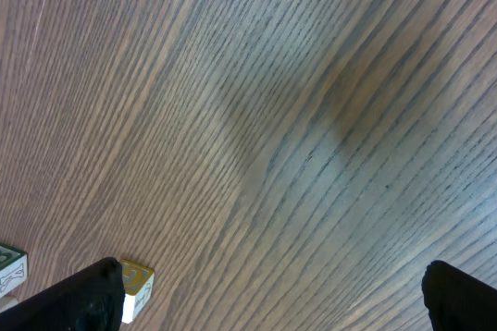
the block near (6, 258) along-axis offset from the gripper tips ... 12.7 cm
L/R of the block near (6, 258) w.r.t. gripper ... Left
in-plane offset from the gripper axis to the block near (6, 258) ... Left 23.8 cm; down 10.9 cm
